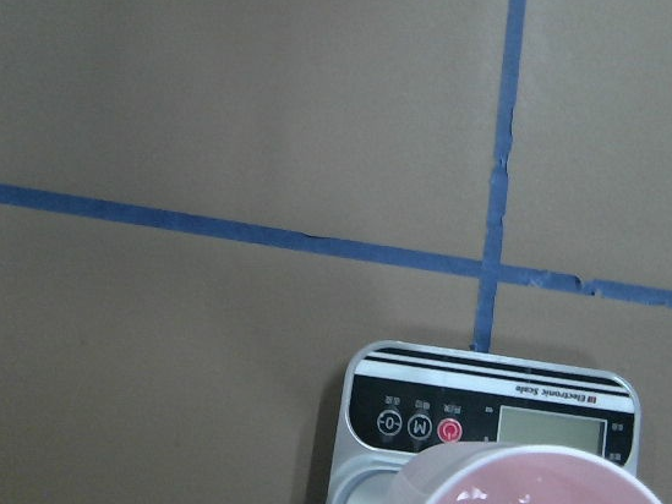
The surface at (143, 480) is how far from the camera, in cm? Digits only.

27.3

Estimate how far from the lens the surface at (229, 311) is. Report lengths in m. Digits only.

0.287

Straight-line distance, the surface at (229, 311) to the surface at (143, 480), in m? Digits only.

0.090

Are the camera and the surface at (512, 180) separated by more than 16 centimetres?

yes

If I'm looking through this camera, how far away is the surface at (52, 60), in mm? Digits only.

299

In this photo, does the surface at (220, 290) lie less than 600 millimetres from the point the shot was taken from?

yes

